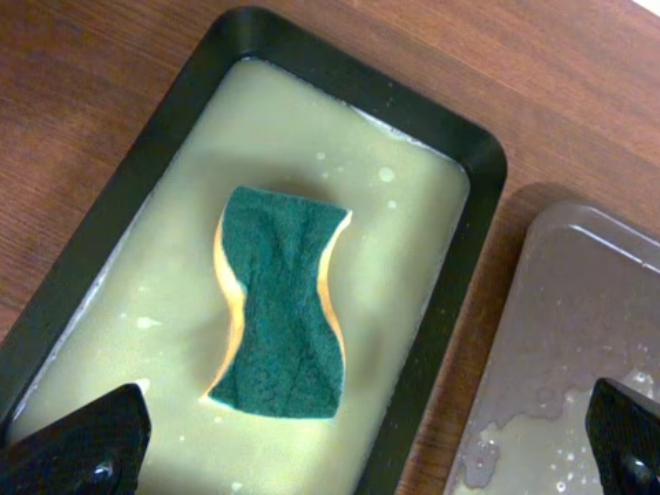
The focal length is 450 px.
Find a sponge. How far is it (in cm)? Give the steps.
Pixel: (279, 228)
Edge pixels: (273, 415), (285, 194)
Span in the image = √((285 − 273)² + (415 − 194)²) = 221 px
Actual span ≈ 11.0 cm
Depth = focal length × actual span / span in the image = 450 × 11.0 / 221 = 22.4 cm
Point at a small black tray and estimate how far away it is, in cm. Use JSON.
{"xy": [249, 33], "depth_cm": 26.9}
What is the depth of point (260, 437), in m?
0.24
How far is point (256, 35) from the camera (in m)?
0.27
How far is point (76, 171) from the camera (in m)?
0.25
